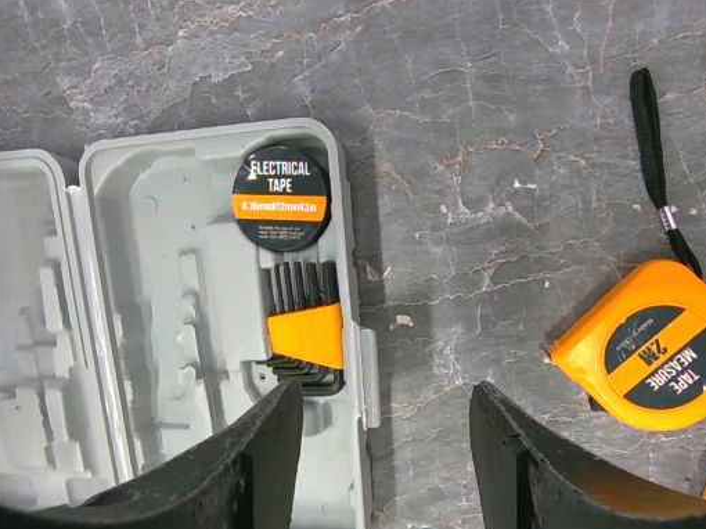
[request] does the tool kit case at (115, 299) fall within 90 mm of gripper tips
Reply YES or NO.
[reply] NO
